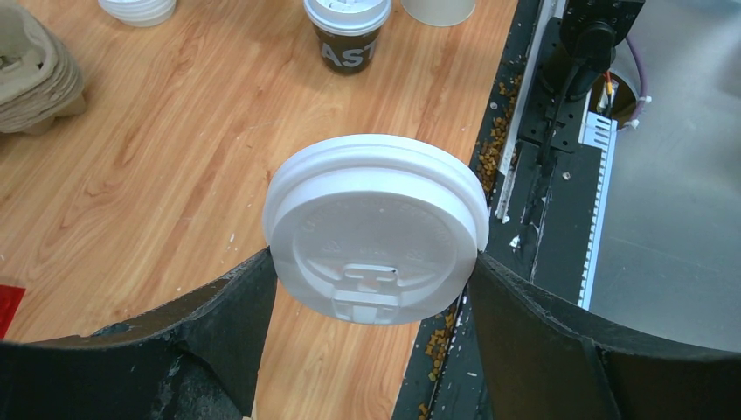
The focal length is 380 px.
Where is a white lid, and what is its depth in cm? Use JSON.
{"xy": [377, 212], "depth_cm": 11.9}
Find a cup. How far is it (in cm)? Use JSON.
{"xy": [348, 21], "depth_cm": 36.9}
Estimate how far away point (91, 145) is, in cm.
41.0
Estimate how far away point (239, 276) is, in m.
0.110
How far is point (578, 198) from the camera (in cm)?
43.2
